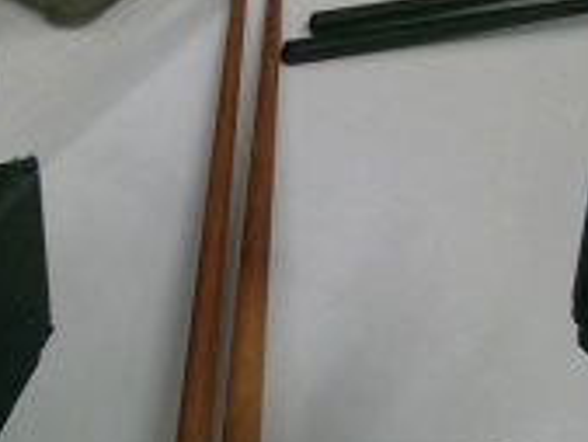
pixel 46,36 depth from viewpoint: 9 in.
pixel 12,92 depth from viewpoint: 9 in.
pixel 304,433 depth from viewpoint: 7 in.
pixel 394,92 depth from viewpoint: 9 in.
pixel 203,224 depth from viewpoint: 8 in.
